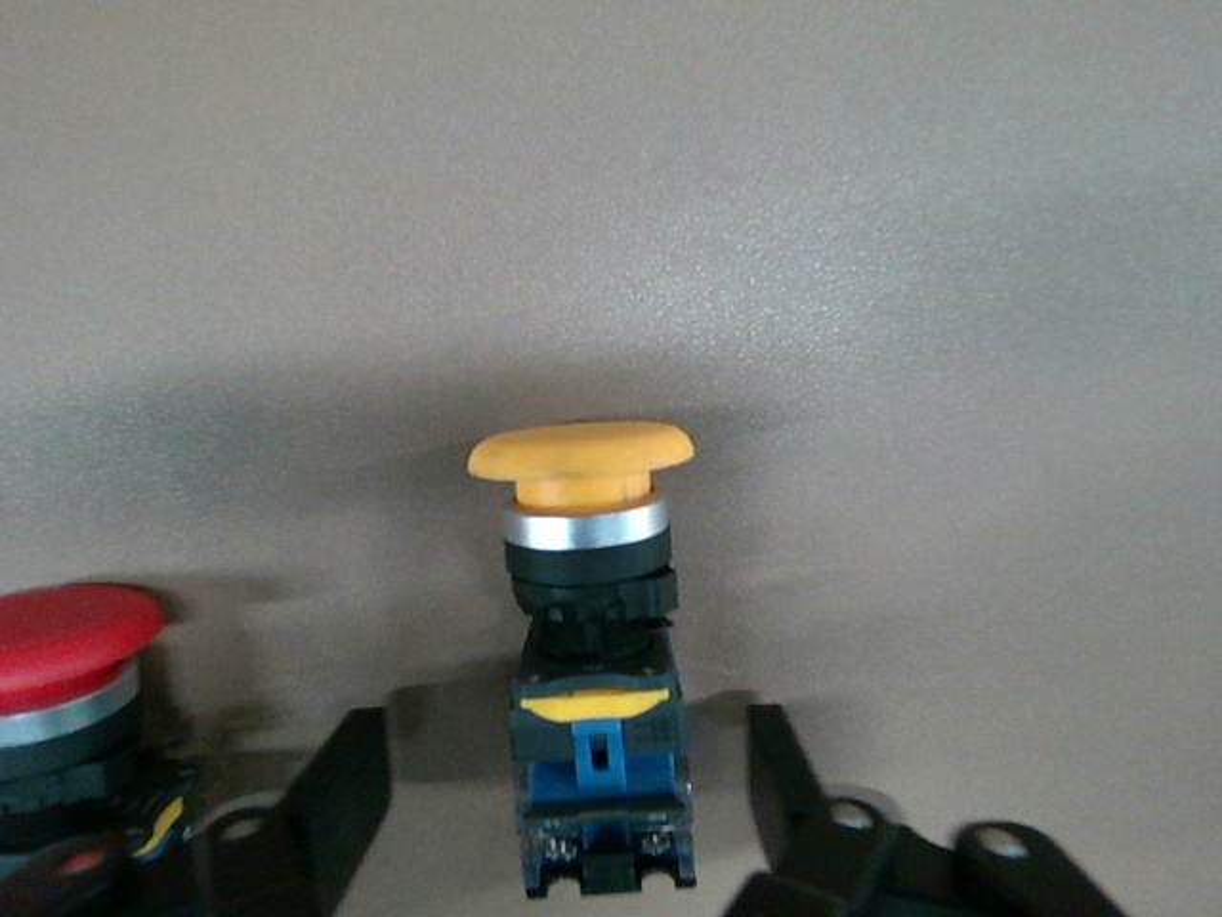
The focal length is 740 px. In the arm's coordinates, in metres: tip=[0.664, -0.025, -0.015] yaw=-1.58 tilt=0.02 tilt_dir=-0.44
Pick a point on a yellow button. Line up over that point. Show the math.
Yellow button: at (583, 650)
Spot straight below the gripper: (566, 730)
Gap right in the picture ≈ 0.006 m
Gap up in the picture ≈ 0.031 m
Picture right, in the arm's axes = (cos(yaw), sin(yaw)) = (cos(-1.58), sin(-1.58)) = (-0.009, -1.000)
Picture up, in the arm's axes = (-sin(yaw), cos(yaw)) = (1.000, -0.009)
Move = gap right × picture right + gap up × picture up = 0.006 × (-0.009, -1.000) + 0.031 × (1.000, -0.009) = (0.031, -0.006) m
New position = tip + move = (0.664, -0.025) + (0.031, -0.006) = (0.695, -0.031) m
Distance to move = √(0.031² + (-0.006)²) = 0.032 m
Already lined up (within 0.02 m)? 0.032 ≥ 0.02, so no
